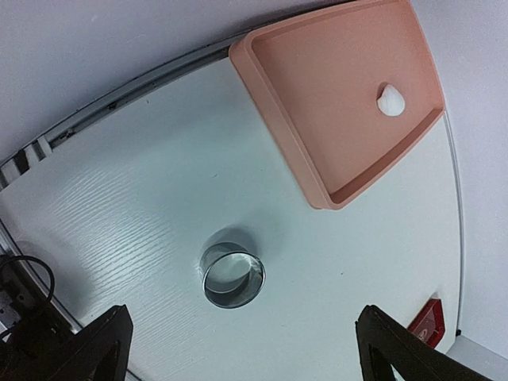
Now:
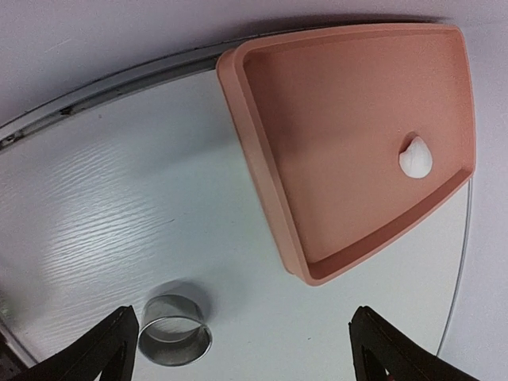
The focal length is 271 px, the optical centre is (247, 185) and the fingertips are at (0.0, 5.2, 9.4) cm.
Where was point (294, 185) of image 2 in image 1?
[304, 132]
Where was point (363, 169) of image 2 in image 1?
[351, 114]
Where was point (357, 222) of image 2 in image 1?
[358, 156]
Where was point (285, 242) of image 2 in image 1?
[307, 180]
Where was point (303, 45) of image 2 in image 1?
[291, 28]
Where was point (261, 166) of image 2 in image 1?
[277, 119]
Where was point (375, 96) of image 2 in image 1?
[349, 58]
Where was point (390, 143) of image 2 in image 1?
[368, 92]
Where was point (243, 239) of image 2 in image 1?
[272, 183]
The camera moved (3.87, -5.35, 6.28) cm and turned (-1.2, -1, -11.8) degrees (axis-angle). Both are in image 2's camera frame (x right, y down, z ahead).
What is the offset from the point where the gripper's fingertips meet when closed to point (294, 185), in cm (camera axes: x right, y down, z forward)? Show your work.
Same point in image 1: (304, 132)
Lens distortion: small
Corrected for the turn = (304, 132) rotated by (1.2, 1, 11.8) degrees = (319, 139)
Shift in y = 139 − 185 = -46 px
Pixels from centre = 139 − 185 = -46 px
Depth = (focal length × move down − pixels from centre × move ahead) ÷ shift = (271 × (-5.35) − (-46) × 6.28) ÷ (-46) = (-1449.85 − (-288.88)) ÷ (-46) = -1160.97 ÷ (-46) = 25.2 cm
Right of the camera = (x − centre x) × depth ÷ focal length = (294 − 247) × 25.2 ÷ 271 = 4.4 cm
Down from the camera = (y − centre y) × depth ÷ focal length = (185 − 185) × 25.2 ÷ 271 = 0.0 cm
From the fingertips = (right, down, depth) − fingertips = (4.4, 0.0, 25.2) − (0.0, 5.2, 9.4) = (4.4, -5.2, 15.8) cm
Would the fingertips close on that exact spot? no
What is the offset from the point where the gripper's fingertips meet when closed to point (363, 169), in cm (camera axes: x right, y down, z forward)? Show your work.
Same point in image 1: (351, 114)
Lens distortion: too large to triangulate
Depth ≈ 27.3 cm
Right of the camera ≈ 12.5 cm
Down from the camera ≈ -1.7 cm
From the fingertips = (right, down, depth) − fingertips = (12.5, -1.7, 27.3) − (0.0, 5.2, 9.4) = (12.5, -6.9, 17.9) cm
Would the fingertips close on that exact spot? no
